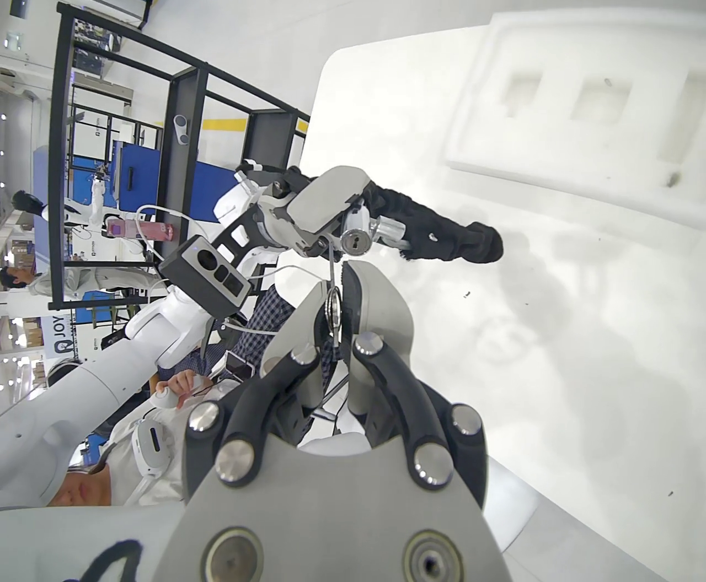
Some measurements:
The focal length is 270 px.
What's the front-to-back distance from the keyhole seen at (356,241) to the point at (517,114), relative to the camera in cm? 16.2
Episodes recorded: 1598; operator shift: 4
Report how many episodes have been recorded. 1598 episodes
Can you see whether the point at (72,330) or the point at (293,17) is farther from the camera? point at (72,330)
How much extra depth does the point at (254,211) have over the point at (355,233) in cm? 12.4
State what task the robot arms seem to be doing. Handling a lock and key
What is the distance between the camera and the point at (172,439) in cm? 70.8
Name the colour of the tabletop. White
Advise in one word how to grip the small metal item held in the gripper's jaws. Firmly
